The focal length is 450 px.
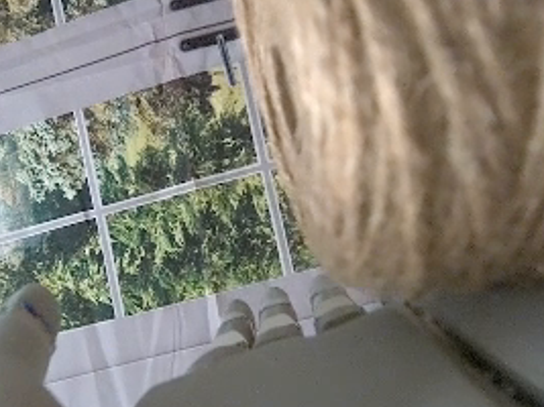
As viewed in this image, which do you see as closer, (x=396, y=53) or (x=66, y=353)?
(x=396, y=53)

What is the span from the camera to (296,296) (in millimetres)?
518

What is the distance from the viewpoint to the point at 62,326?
1.596 feet

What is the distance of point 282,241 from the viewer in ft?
1.714

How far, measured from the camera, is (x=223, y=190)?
51.9 cm

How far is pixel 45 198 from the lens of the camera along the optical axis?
50.2 cm

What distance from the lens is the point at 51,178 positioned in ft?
1.656

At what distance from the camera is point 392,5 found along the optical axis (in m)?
0.051

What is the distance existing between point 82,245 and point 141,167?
10.9 centimetres

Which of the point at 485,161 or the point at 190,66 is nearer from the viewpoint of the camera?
the point at 485,161

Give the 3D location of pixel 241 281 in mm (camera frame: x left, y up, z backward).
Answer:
(38, -82, -513)

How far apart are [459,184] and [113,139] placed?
0.508 m

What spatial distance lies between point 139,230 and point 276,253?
0.159 m

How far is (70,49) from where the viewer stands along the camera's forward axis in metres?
0.519

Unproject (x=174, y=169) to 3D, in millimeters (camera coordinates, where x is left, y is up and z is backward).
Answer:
(116, 36, -515)

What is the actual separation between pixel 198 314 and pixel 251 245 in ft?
0.310

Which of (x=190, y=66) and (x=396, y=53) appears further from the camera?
(x=190, y=66)

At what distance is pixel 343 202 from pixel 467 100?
1.6 centimetres

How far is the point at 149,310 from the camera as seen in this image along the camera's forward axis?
500 millimetres

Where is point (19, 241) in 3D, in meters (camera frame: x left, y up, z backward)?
(0.303, -0.041, -0.495)

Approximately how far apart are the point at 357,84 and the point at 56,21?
57.8 cm
